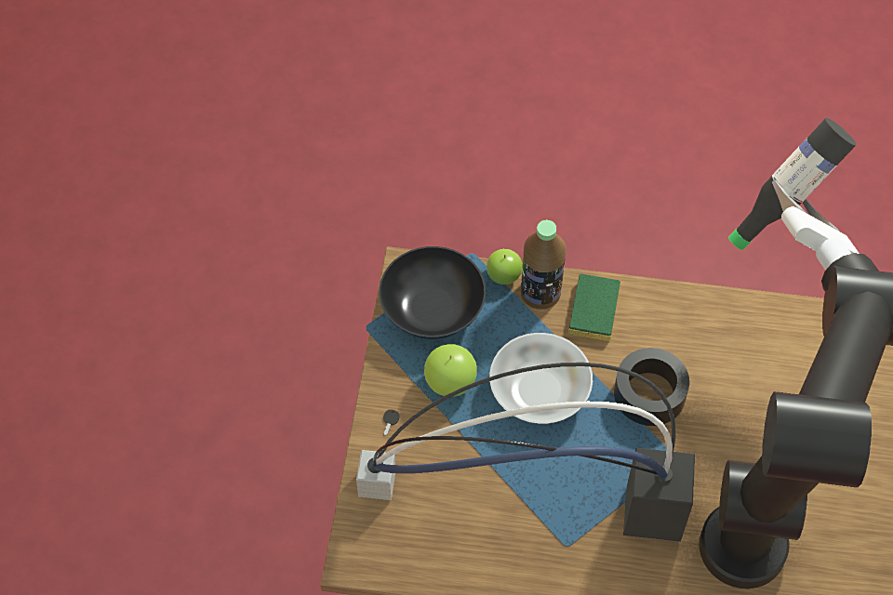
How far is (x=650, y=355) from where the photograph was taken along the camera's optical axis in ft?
8.093

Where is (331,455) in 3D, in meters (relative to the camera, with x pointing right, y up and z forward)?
(-0.239, -0.328, 3.230)

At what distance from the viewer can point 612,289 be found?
256.2cm

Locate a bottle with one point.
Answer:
[796,178]

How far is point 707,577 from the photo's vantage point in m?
2.325

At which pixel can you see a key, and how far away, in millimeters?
[391,419], 2461 millimeters

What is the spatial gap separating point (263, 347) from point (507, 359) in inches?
39.57

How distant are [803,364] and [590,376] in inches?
14.04

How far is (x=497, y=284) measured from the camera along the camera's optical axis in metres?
2.594

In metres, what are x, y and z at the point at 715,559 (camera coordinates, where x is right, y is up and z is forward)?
(0.400, -0.388, 2.304)

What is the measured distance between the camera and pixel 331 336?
337.9cm

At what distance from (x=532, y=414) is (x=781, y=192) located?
524mm

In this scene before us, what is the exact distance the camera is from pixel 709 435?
8.034 feet

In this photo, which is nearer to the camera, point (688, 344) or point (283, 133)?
point (688, 344)

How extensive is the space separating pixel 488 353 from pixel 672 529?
42.4cm

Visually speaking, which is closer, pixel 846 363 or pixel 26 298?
pixel 846 363

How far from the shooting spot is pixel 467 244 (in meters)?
3.504

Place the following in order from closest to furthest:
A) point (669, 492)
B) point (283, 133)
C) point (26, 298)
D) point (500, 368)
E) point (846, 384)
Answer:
1. point (846, 384)
2. point (669, 492)
3. point (500, 368)
4. point (26, 298)
5. point (283, 133)

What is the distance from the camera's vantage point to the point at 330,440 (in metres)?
3.248
